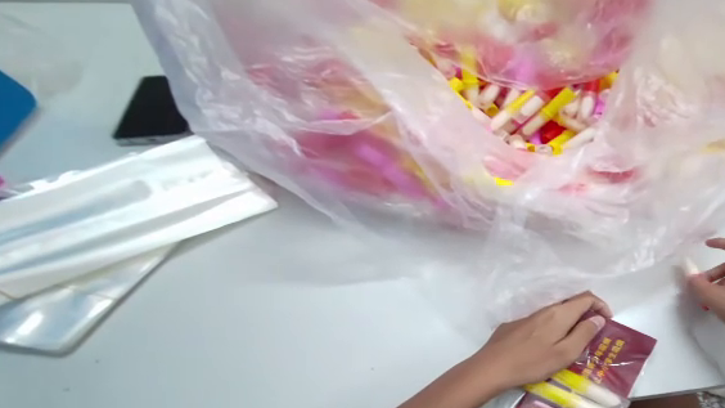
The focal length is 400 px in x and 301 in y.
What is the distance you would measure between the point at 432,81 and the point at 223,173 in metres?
0.256

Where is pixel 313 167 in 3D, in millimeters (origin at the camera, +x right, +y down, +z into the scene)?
(-29, -32, 344)

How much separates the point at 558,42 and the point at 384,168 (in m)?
0.257

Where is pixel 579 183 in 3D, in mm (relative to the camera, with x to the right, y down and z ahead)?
(172, -31, 321)

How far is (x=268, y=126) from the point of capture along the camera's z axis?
34.2 cm

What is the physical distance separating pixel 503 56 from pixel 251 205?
1.060 ft

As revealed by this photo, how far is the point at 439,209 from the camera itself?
14.99 inches

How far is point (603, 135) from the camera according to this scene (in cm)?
32.8

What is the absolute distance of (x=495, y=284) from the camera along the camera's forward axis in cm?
28.6

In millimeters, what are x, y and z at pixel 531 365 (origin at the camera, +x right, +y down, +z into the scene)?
(106, 148, 250)

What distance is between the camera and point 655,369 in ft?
0.827

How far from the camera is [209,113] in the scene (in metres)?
0.346

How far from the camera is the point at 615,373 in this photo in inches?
10.29

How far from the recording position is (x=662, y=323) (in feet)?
0.935

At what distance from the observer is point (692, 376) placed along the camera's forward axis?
23.6 cm
